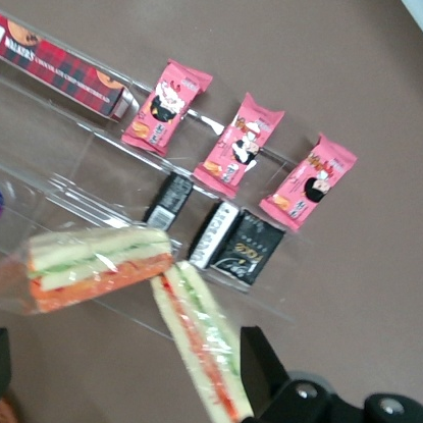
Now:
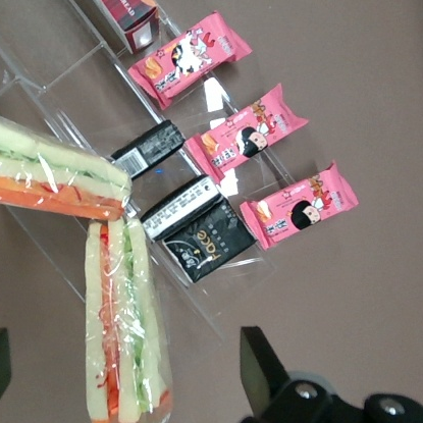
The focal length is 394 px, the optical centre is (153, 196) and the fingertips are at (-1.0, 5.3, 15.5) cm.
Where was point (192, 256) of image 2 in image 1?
[239, 266]
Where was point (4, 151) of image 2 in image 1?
[71, 264]
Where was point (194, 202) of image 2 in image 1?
[222, 226]
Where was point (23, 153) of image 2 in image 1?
[84, 257]
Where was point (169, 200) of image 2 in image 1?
[202, 232]
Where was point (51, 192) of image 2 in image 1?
[114, 274]
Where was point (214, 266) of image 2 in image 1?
[261, 265]
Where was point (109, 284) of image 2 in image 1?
[187, 322]
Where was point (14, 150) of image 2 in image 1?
[77, 259]
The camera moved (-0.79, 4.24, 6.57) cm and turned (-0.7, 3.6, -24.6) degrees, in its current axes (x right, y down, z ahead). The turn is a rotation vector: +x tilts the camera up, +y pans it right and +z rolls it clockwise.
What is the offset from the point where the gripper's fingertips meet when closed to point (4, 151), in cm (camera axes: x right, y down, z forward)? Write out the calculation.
In image 1: (71, 264)
Lens distortion: small
With the camera's turn undone = (71, 264) rotated by (0.7, -3.6, 24.6) degrees = (25, 214)
Disparity in y = 214 - 151 = 63 px
Pixels from centre = 214 - 196 = 18 px
Depth = (focal length · move down - pixels from centre · move ahead) / disparity = (394 · 4.24 - 18 · 6.57) / 63 = (1670.56 - 118.26) / 63 = 1552.3 / 63 = 24.6 cm
Right of the camera = (x - centre x) · depth / focal length = (4 - 153) · 24.6 / 394 = -9.3 cm
Down from the camera = (y - centre y) · depth / focal length = (151 - 196) · 24.6 / 394 = -2.8 cm
Offset = (right, down, depth) - fingertips = (-9.3, -2.8, 24.6) - (-1.0, 5.3, 15.5) = (-8.3, -8.1, 9.1) cm
Would closing now pinch that exact spot? no
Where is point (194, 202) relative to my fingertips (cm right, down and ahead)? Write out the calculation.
In image 1: (222, 226)
Lens distortion: small
With the camera's turn undone = (222, 226) rotated by (0.7, -3.6, 24.6) degrees = (180, 242)
Disparity in y = 242 - 202 = 40 px
Pixels from centre = 242 - 196 = 46 px
Depth = (focal length · move down - pixels from centre · move ahead) / disparity = (394 · 4.24 - 46 · 6.57) / 40 = (1670.56 - 302.22) / 40 = 1368.34 / 40 = 34.2 cm
Right of the camera = (x - centre x) · depth / focal length = (194 - 153) · 34.2 / 394 = 3.6 cm
Down from the camera = (y - centre y) · depth / focal length = (202 - 196) · 34.2 / 394 = 0.5 cm
Offset = (right, down, depth) - fingertips = (3.6, 0.5, 34.2) - (-1.0, 5.3, 15.5) = (4.6, -4.8, 18.7) cm
Would closing now pinch that exact spot? no
